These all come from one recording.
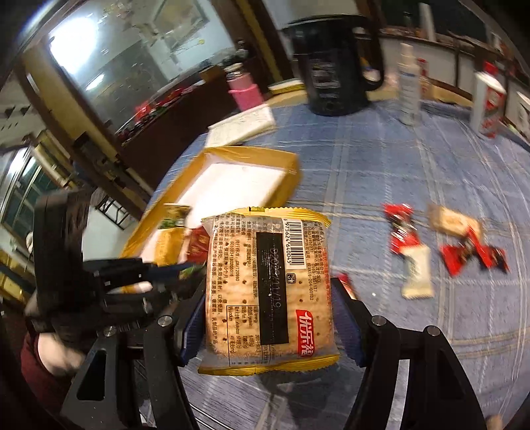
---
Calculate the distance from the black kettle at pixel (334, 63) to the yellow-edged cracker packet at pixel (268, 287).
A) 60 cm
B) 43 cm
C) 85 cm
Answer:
B)
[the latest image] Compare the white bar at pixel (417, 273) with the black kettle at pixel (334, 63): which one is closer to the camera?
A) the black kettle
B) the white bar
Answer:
B)
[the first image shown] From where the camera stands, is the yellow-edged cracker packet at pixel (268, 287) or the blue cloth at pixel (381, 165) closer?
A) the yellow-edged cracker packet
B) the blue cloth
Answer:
A)
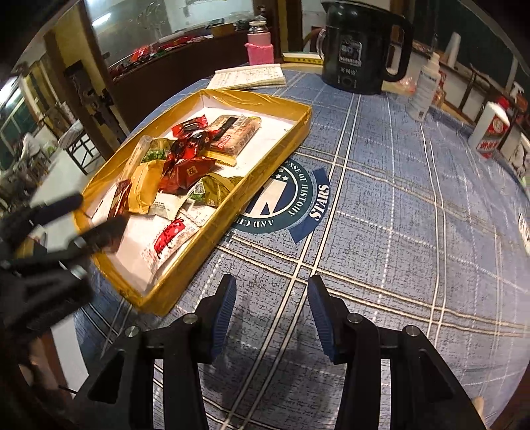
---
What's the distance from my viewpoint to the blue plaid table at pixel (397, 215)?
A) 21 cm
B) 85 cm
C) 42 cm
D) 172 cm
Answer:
A)
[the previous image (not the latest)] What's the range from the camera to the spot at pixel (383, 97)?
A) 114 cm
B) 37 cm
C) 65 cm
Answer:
B)
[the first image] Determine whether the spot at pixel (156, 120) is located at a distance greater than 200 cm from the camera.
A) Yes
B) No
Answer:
B)
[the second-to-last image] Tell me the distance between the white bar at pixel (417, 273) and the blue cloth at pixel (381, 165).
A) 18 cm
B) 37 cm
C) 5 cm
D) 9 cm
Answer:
A)
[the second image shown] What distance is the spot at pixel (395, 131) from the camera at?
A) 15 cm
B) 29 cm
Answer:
B)
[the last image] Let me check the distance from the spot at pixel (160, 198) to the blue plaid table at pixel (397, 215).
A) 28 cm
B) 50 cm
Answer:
A)
